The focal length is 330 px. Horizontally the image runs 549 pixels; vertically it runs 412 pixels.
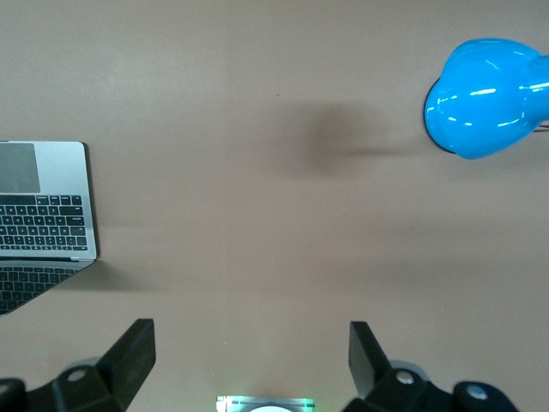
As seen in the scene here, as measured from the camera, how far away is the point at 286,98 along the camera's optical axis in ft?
1.782

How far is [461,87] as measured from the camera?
12.37 inches

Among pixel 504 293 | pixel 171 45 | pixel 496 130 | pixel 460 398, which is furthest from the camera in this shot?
pixel 504 293

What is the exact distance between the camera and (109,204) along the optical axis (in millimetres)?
583

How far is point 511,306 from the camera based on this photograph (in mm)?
614

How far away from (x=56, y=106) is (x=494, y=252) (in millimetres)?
803

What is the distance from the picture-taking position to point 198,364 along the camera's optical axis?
64.6 cm

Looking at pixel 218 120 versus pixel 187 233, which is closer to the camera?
pixel 218 120

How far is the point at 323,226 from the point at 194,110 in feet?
0.968

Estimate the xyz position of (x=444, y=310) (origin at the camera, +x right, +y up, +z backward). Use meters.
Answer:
(0.315, -0.193, -0.618)

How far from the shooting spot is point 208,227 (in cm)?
58.9

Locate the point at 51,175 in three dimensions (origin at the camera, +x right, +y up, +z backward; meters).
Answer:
(-0.388, 0.055, -0.565)

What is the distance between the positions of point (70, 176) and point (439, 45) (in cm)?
64.8

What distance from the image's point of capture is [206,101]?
545 mm

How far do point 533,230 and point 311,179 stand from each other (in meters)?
0.406

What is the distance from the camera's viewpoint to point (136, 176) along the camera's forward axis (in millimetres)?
571

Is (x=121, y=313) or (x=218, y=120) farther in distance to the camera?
(x=121, y=313)

